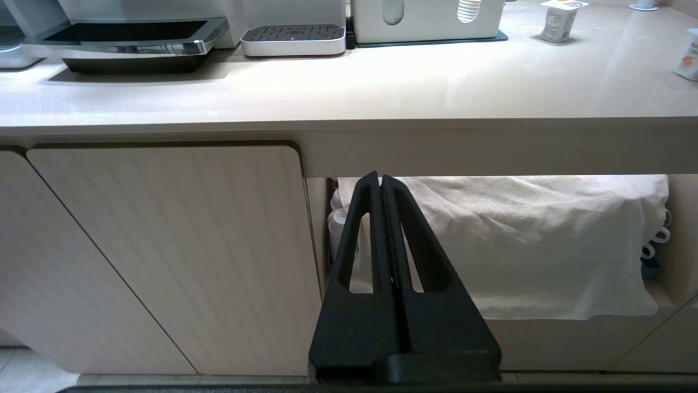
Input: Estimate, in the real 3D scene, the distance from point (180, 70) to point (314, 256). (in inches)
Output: Approx. 15.9 in
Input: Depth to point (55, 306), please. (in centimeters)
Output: Approx. 82.5 cm
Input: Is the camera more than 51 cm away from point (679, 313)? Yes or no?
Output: Yes
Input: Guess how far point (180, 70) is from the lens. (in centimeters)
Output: Approx. 60.7 cm
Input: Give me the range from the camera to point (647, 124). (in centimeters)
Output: Approx. 47.2 cm
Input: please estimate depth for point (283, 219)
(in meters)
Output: Approx. 0.596 m
